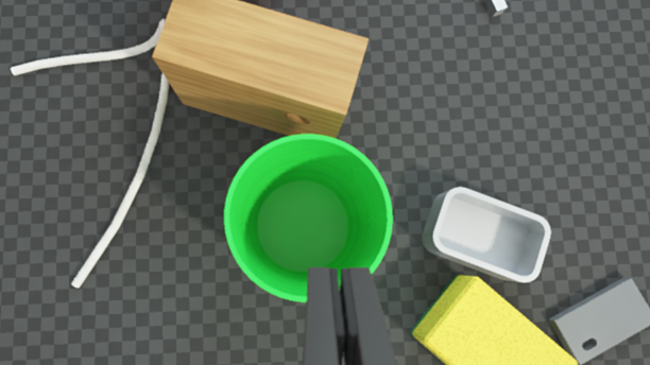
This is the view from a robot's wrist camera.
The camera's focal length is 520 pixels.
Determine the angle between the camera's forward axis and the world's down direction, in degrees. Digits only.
9
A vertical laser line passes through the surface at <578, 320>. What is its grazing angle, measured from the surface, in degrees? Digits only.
90
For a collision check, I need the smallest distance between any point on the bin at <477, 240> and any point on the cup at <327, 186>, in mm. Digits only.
47
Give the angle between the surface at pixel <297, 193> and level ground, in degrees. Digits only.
0
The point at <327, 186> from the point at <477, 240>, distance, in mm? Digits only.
118
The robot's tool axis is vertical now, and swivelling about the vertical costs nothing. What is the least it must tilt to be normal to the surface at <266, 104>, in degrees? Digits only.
90
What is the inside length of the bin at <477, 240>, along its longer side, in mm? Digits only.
69
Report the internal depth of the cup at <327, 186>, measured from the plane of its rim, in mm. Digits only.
91
